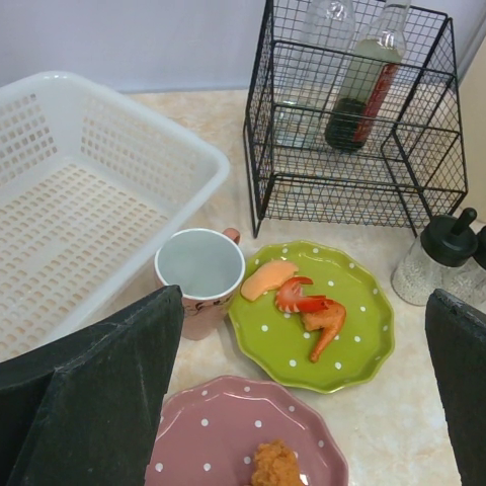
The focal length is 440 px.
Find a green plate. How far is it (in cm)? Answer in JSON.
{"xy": [275, 343], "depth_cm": 47.3}
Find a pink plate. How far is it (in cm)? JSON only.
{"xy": [228, 415], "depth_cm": 41.2}
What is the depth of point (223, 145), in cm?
67.4
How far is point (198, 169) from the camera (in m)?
0.506
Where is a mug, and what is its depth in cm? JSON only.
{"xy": [198, 258], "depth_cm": 44.3}
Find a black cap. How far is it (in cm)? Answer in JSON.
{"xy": [449, 242], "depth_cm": 49.2}
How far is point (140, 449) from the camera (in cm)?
11.2
